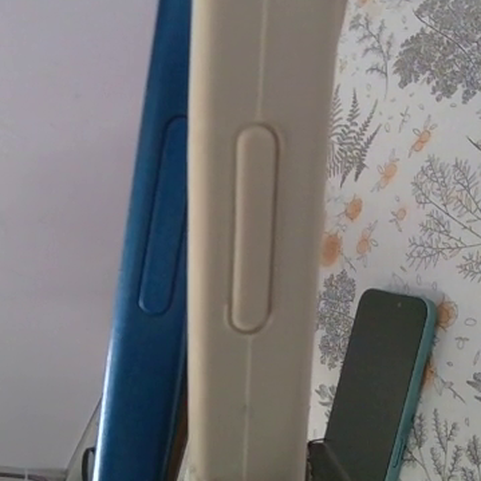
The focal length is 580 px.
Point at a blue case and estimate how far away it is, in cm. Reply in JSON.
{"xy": [146, 373], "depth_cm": 7.0}
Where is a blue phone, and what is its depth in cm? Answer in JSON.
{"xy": [394, 319], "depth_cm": 37.6}
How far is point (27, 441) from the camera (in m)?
0.88
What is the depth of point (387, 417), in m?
0.36
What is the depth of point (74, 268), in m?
0.75
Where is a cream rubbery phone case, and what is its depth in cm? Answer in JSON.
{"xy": [268, 2], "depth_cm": 4.4}
